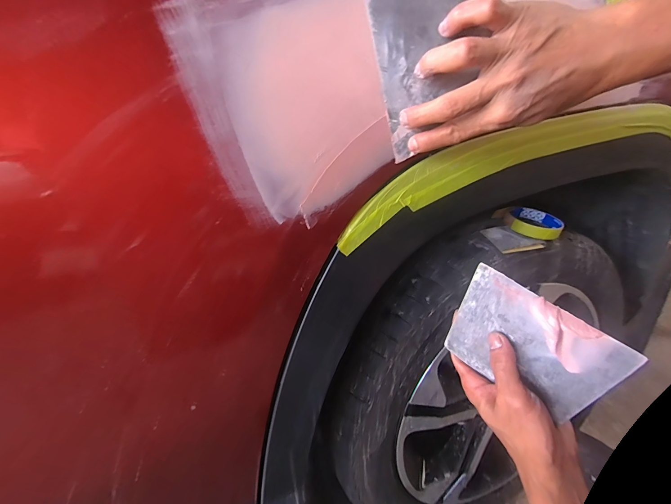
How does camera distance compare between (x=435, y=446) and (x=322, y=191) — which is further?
(x=435, y=446)

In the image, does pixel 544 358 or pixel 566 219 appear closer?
pixel 544 358

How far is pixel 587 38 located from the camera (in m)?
0.22

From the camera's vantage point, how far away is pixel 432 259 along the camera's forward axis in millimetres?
476

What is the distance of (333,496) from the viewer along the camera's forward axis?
74.2 centimetres

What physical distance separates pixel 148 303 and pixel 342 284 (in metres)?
0.69

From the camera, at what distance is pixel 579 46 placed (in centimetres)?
22.1

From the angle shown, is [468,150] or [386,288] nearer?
[468,150]

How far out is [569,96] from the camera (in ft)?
0.78

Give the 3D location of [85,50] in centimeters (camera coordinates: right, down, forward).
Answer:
(-17.3, -14.0, 21.1)

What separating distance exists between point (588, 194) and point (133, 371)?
3.655 ft

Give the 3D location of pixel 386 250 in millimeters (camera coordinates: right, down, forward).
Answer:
(84, -3, 499)

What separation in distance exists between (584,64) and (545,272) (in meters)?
0.36

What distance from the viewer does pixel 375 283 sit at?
1.580ft

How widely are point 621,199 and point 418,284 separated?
0.51m

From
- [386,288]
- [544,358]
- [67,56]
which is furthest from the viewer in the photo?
[386,288]

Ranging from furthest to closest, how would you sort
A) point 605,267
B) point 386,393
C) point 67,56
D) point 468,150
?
point 605,267, point 386,393, point 468,150, point 67,56

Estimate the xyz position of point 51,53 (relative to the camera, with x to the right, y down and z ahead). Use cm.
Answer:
(-19.2, -13.4, 20.5)

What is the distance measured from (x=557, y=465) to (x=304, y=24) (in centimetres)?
42.0

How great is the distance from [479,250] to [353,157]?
0.902 feet

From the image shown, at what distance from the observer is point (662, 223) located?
579 millimetres

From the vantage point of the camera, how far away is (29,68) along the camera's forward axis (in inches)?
7.98

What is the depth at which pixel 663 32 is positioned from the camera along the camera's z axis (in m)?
0.21
